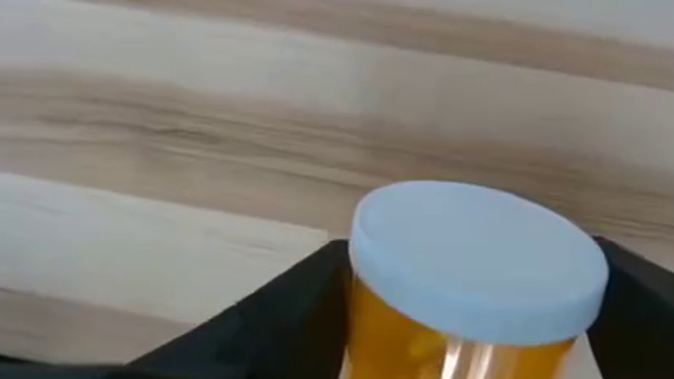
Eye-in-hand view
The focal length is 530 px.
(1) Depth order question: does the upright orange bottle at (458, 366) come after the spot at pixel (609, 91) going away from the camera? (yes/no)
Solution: No
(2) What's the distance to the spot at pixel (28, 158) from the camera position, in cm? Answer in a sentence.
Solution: In this image, the depth of the spot at pixel (28, 158) is roughly 14.2 centimetres.
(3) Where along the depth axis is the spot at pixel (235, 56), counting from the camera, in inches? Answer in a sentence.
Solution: The camera sees the spot at pixel (235, 56) at a depth of 4.7 inches.
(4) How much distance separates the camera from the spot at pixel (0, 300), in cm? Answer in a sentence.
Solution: The spot at pixel (0, 300) appears at a camera distance of 15.9 centimetres.
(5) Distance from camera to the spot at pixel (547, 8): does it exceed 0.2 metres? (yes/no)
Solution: No
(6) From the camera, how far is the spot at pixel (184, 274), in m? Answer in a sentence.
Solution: The range from the camera to the spot at pixel (184, 274) is 0.142 metres.
